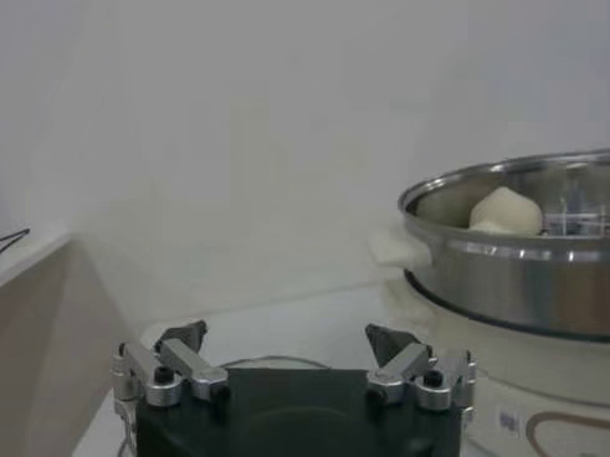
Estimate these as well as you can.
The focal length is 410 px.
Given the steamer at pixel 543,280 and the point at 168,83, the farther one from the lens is the point at 168,83.
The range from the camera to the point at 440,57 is 64.1 cm.
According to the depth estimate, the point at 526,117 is 67.9 cm from the camera.
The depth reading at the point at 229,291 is 72.4 cm.
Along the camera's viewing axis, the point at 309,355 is 56.7 cm out.
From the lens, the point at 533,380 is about 32.0 cm away.
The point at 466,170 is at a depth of 50.0 cm.
